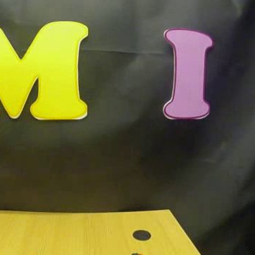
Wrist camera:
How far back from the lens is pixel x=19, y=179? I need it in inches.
Estimated at 23.9 inches.

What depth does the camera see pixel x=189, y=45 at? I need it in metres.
About 0.643 metres.

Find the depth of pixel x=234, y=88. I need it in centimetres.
70.2 centimetres.

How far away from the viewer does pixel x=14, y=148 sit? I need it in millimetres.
The depth is 576 millimetres.

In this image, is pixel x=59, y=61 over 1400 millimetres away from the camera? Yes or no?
No.

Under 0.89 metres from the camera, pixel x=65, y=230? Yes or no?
Yes.

